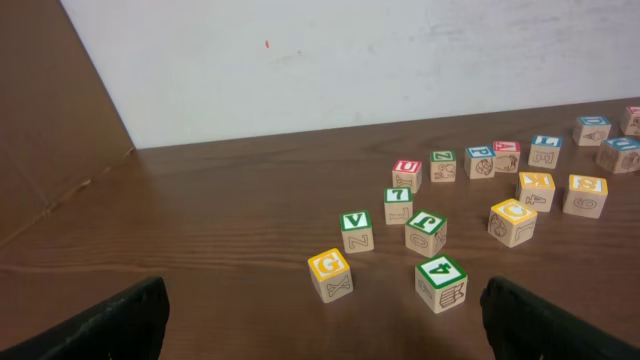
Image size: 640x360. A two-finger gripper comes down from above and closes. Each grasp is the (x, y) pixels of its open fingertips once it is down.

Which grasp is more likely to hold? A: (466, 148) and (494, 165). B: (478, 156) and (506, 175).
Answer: B

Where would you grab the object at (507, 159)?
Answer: [[462, 171], [526, 166]]

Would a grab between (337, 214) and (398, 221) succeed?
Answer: No

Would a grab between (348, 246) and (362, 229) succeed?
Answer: No

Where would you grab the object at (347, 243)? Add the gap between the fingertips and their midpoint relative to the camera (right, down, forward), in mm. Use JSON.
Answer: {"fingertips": [[333, 241], [382, 234]], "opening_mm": 52, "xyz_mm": [38, 61, 345]}

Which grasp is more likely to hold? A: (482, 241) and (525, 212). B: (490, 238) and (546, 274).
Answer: A

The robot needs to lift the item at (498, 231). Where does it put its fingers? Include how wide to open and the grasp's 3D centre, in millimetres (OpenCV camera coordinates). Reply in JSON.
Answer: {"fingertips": [[485, 217], [541, 230]], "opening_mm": 50, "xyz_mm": [191, 44, 325]}

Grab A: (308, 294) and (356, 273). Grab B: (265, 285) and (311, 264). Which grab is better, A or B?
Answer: A

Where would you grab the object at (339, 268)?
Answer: [[305, 293], [357, 271]]

